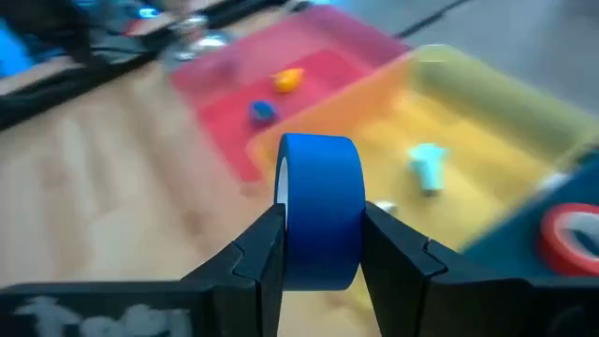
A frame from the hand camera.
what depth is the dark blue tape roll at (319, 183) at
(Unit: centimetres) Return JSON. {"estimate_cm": 9.9}
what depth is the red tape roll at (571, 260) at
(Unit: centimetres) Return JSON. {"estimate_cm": 23.0}
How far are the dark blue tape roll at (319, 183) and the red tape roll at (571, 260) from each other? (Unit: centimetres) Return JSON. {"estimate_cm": 25.0}
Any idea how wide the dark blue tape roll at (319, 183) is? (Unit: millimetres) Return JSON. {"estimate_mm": 25}
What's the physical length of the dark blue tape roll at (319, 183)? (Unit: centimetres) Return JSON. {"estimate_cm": 5.4}
